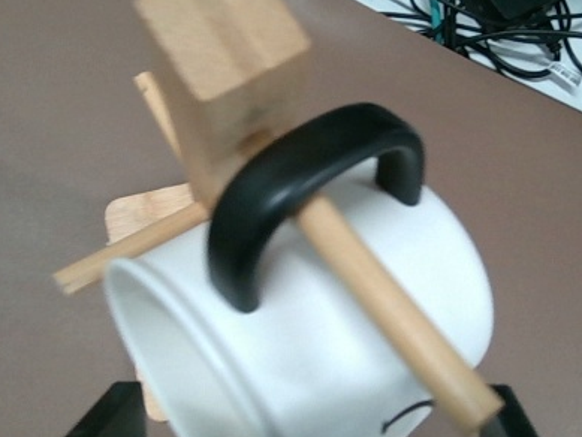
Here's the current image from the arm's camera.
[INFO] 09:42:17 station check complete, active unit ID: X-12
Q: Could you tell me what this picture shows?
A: A white mug with a black handle lies on its side on a brown surface, with a wooden rack with round pegs by it, one peg passing through the handle, and some dark cables in the top right corner.
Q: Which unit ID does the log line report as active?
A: The active unit ID is X-12.
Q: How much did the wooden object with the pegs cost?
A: I can't tell its price from the photo.
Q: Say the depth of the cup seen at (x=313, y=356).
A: 138 mm
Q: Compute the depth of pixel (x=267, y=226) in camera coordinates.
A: 118 mm
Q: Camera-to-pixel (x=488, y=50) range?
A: 513 mm
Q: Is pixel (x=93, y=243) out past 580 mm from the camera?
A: no
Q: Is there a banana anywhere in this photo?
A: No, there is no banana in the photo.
